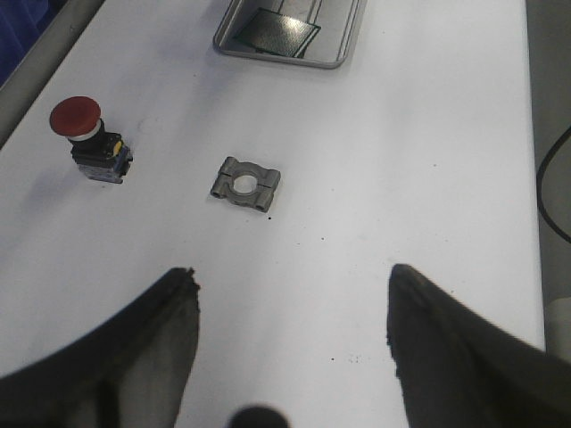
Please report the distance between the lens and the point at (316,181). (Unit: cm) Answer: 38.7 cm
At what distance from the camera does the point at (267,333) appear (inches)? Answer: 12.6 in
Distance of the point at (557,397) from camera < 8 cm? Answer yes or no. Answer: Yes
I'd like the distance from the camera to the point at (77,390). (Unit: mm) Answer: 65 mm
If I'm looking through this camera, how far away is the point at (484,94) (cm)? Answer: 42.8 cm
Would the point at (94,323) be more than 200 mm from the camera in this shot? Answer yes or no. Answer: Yes
